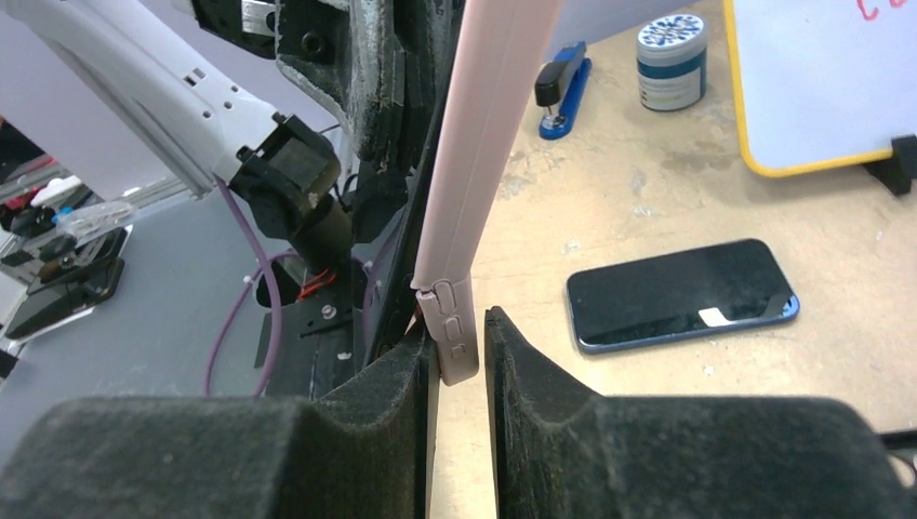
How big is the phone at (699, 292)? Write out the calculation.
True size ≈ 14.5 cm
Endpoints: (571, 315), (784, 277)
Apparent size = √((784 − 571)² + (315 − 277)²) = 216 px
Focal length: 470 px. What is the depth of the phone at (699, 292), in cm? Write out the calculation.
Depth = focal length × true size ÷ apparent size = 470 × 14.5 ÷ 216 = 31.6 cm
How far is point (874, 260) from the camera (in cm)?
30.9
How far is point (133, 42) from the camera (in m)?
0.339
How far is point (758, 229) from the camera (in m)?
0.354
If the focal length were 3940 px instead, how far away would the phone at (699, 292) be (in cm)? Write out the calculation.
Depth = focal length × true size ÷ apparent size = 3940 × 14.5 ÷ 216 = 264.5 cm
